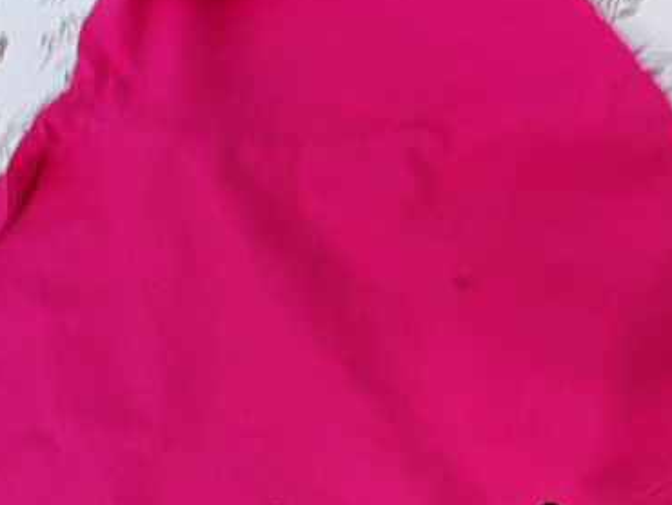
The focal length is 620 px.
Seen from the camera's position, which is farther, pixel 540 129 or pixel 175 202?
pixel 175 202

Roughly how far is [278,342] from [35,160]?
0.426 ft

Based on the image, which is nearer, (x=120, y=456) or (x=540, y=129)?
(x=540, y=129)

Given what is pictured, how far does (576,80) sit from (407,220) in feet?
0.22

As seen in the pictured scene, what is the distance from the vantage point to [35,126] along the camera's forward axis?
22.8 centimetres

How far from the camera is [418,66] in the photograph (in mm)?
188

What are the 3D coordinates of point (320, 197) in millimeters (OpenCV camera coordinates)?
(-5, -17, 193)

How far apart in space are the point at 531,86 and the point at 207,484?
161 millimetres

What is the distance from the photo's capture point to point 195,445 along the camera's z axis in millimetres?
195

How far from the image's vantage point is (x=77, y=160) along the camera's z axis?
23.5 centimetres

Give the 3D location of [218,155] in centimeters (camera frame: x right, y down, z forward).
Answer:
(-4.0, -3.3, 20.9)

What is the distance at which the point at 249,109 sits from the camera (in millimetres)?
208

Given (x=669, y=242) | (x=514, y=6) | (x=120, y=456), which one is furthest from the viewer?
(x=120, y=456)

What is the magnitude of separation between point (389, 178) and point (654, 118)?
81mm

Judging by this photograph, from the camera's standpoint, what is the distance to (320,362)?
18.4 centimetres

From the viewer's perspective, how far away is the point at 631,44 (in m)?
0.17

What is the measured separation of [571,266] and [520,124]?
4.4 centimetres

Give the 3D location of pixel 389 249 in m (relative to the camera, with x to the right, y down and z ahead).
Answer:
(0.016, -0.001, 0.182)

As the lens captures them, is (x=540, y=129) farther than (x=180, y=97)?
No

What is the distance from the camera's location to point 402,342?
176 mm

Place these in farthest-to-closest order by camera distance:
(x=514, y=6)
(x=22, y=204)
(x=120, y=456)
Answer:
(x=22, y=204) > (x=120, y=456) > (x=514, y=6)

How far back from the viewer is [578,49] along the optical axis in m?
0.17

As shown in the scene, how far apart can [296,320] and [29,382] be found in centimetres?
12.3
